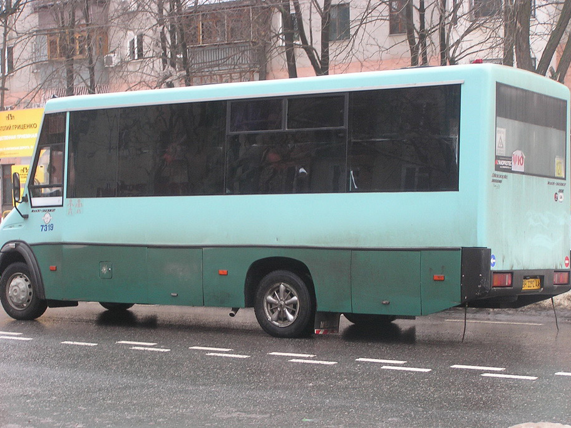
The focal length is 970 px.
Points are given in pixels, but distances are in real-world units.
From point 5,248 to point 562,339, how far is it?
7394 mm

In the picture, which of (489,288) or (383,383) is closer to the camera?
(383,383)

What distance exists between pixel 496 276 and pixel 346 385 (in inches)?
102

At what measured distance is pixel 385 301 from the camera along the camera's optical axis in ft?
33.8

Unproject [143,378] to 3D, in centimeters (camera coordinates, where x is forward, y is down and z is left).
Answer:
(829, 141, 121)

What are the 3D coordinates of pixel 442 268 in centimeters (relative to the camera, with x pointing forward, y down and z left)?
(989, 56, -160)

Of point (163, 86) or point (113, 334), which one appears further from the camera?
point (163, 86)

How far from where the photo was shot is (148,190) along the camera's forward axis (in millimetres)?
11959

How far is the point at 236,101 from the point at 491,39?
9.68m

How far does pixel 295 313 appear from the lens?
11.0 metres

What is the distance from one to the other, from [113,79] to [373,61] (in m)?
10.0

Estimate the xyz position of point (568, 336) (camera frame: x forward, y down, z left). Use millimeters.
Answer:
(10748, 1354, -3127)

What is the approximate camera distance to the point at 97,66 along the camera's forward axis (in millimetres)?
32583

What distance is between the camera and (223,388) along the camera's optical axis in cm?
780

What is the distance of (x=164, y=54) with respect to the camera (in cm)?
2301

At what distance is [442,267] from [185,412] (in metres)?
3.92

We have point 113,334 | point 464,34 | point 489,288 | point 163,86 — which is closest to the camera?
point 489,288

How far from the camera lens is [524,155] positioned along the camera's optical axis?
33.6 ft

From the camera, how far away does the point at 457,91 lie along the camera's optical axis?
985cm

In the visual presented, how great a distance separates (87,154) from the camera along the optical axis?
12.5 metres

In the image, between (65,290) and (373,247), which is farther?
(65,290)

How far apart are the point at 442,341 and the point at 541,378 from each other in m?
2.54

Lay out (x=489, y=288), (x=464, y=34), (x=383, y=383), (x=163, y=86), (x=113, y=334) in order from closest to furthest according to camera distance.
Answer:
1. (x=383, y=383)
2. (x=489, y=288)
3. (x=113, y=334)
4. (x=464, y=34)
5. (x=163, y=86)
